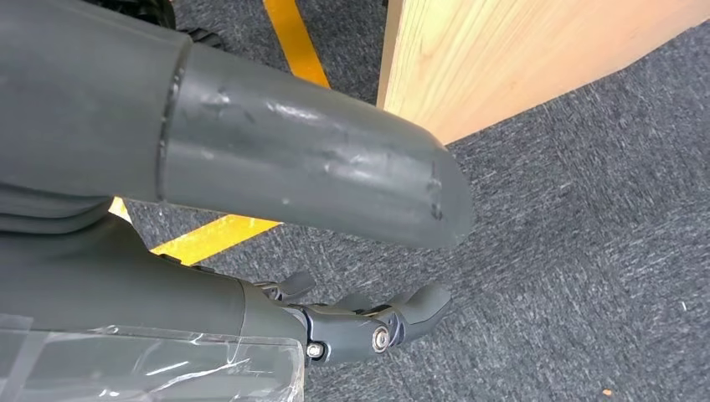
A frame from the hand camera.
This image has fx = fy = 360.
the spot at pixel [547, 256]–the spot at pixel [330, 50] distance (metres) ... 0.622
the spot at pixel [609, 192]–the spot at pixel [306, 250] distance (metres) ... 0.644
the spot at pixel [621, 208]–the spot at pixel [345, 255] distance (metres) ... 0.585
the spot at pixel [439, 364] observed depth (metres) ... 0.725
